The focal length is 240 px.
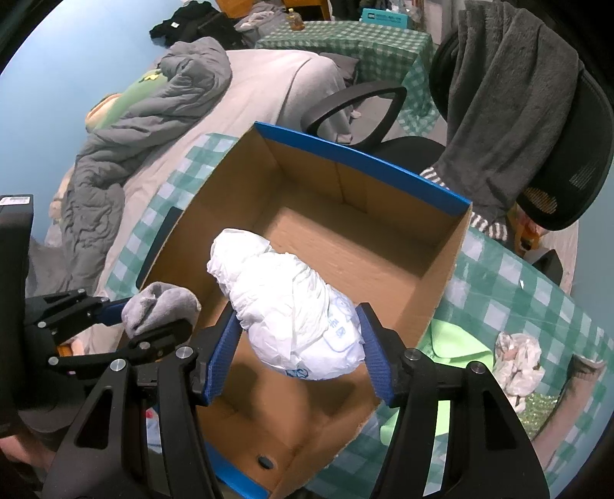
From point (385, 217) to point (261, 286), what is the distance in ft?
0.630

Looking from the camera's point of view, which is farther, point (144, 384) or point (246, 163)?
point (246, 163)

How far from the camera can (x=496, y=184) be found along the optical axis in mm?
365

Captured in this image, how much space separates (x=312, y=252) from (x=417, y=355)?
0.212m

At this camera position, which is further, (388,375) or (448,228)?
(448,228)

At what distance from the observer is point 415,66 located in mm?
845

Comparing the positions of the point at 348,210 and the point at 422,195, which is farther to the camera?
the point at 348,210

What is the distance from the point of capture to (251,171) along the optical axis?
0.261 metres

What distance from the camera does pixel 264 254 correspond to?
108mm

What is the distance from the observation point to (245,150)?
0.236 metres

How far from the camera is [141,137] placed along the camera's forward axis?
757 millimetres

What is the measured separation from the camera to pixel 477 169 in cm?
40.1

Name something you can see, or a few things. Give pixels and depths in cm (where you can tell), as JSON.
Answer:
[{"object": "light green cloth", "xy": [453, 346], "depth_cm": 19.1}, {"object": "worktop", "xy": [537, 307]}]

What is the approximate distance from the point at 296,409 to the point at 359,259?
18.8 cm

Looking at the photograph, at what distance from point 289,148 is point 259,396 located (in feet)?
0.931

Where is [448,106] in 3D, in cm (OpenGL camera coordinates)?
(35.2, 33.1, -39.6)

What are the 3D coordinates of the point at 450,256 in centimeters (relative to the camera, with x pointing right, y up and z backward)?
(11.0, -0.6, -14.5)

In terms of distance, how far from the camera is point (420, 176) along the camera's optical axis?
157 mm
